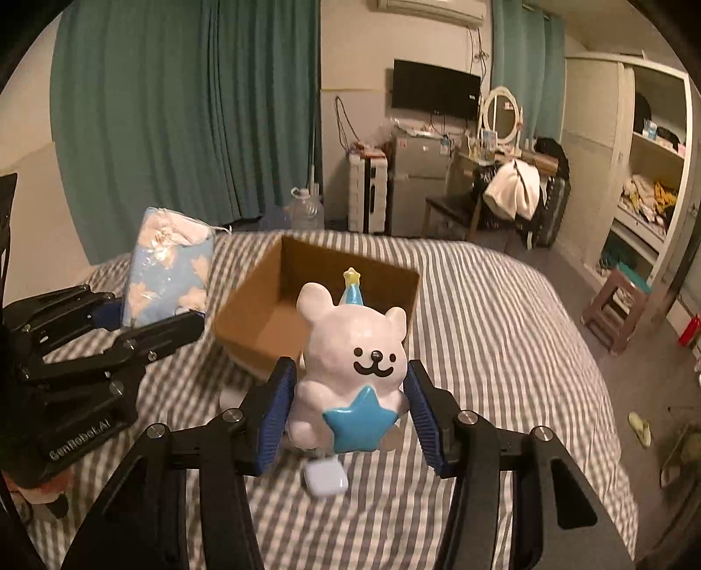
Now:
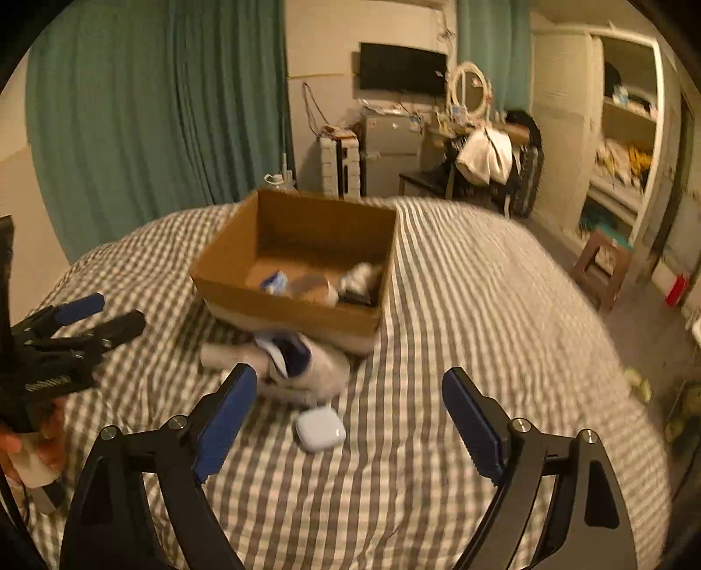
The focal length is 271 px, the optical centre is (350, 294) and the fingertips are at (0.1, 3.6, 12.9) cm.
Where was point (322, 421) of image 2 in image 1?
[328, 472]
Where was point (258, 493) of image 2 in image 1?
[266, 527]
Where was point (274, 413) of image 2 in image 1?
[286, 459]
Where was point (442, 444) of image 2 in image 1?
[433, 501]
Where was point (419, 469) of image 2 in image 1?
[409, 521]
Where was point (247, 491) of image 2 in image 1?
[256, 525]
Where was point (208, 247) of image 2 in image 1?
[229, 298]
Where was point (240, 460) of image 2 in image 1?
[252, 498]
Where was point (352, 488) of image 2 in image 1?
[348, 531]
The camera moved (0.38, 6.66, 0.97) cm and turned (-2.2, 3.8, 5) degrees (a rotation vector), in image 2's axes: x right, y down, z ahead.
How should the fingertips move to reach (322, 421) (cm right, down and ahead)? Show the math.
Match in image 1: (328, 472)
Lens distortion: too large to triangulate
Estimated depth ≈ 27.0 cm
Right of the camera ≈ -3.1 cm
Down from the camera ≈ 13.8 cm
Offset = (right, down, depth) − fingertips = (-3.1, 13.8, 27.0) − (0.1, 3.6, 12.9) = (-3.2, 10.2, 14.1) cm
Would closing now pinch that exact spot? no
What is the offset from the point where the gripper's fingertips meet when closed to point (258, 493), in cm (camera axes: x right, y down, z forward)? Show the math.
Match in image 1: (266, 527)
Lens distortion: too large to triangulate
Estimated depth ≈ 20.1 cm
Right of the camera ≈ -9.1 cm
Down from the camera ≈ 19.5 cm
Offset = (right, down, depth) − fingertips = (-9.1, 19.5, 20.1) − (0.1, 3.6, 12.9) = (-9.2, 15.9, 7.2) cm
Would closing now pinch that exact spot? no
